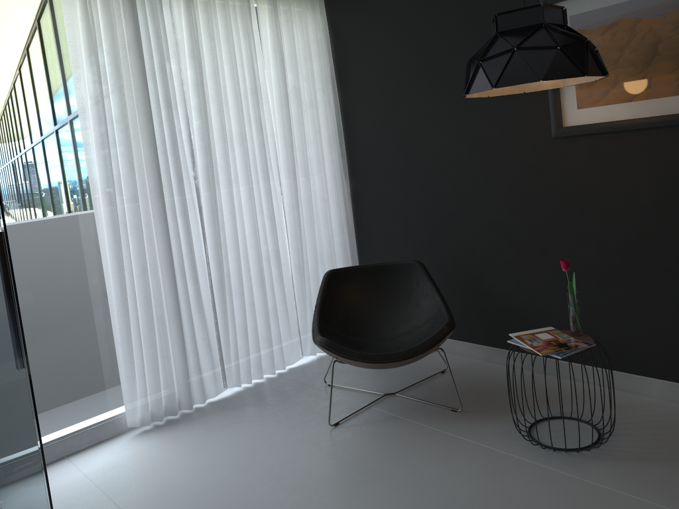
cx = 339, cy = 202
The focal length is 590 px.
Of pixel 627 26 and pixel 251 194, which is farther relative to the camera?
pixel 251 194

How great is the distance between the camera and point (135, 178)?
3.18 meters

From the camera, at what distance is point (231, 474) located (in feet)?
8.72

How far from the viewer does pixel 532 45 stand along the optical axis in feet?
7.51

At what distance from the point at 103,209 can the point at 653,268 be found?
282 cm

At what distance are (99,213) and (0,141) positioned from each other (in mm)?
577

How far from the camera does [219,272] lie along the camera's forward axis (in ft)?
11.6

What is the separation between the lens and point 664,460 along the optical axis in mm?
2373

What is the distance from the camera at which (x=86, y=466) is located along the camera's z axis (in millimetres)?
2901

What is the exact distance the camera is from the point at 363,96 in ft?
13.4

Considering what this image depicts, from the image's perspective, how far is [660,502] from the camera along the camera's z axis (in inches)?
83.5

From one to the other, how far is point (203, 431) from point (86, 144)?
1.64 meters

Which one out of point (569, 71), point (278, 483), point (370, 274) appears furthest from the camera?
point (370, 274)

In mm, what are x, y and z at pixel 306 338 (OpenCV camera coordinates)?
(-229, 931, 4004)

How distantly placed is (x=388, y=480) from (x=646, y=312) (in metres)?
1.50

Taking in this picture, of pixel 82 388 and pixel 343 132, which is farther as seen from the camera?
pixel 343 132

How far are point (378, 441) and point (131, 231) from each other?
67.5 inches

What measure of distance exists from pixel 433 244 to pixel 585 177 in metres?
1.11

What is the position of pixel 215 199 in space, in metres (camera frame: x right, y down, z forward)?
(-0.74, -0.01, 3.50)

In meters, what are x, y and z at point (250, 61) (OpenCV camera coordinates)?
(-0.56, -0.89, 3.71)

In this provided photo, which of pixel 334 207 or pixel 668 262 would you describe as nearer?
pixel 668 262

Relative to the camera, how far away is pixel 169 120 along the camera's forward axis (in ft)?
11.0

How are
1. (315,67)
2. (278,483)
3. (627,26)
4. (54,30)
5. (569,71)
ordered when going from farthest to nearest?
1. (315,67)
2. (54,30)
3. (627,26)
4. (278,483)
5. (569,71)
